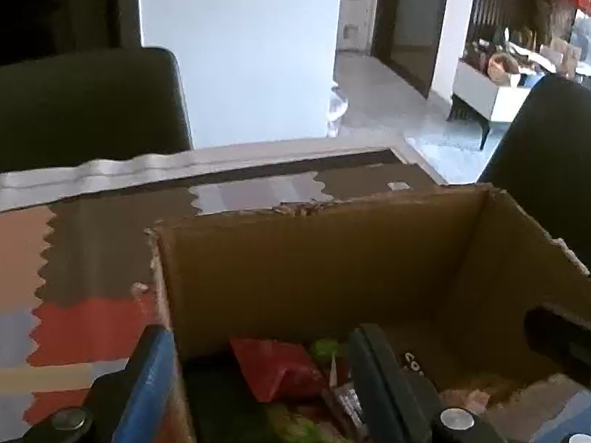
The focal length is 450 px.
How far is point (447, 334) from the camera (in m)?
0.349
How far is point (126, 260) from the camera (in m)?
0.433
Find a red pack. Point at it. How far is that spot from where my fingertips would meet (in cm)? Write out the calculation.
Where the fingertips would meet: pixel (260, 338), depth ≈ 13.1 cm
Red pack: pixel (278, 367), depth ≈ 28.3 cm
Forward = object depth − fingertip depth = 28.3 − 13.1 = 15.2 cm
Right of the fingertips ≈ 1.2 cm
Down from the fingertips ≈ 6.1 cm
Total distance = √(forward² + right² + down²) = √(15.2² + 1.2² + 6.1²) = 16.4 cm
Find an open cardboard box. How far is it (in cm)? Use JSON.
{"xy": [326, 266], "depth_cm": 28.4}
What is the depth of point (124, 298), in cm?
39.2
